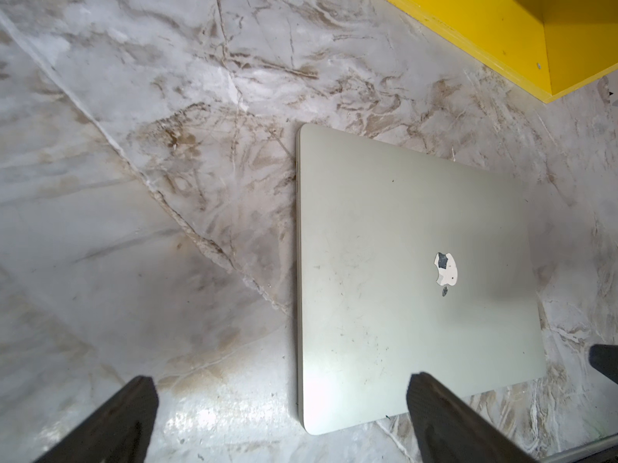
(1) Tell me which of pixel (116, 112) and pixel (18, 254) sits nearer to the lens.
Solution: Pixel (18, 254) sits closer.
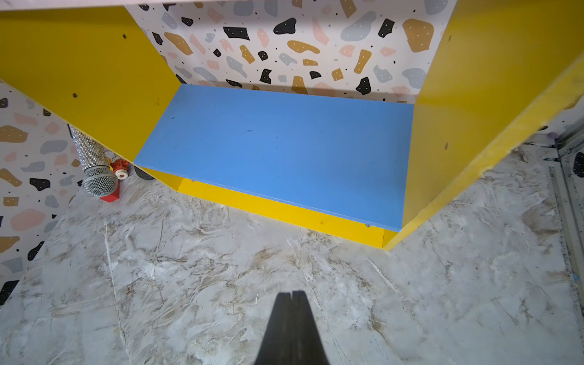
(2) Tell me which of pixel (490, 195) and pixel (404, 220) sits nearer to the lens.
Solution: Pixel (404, 220) sits closer.
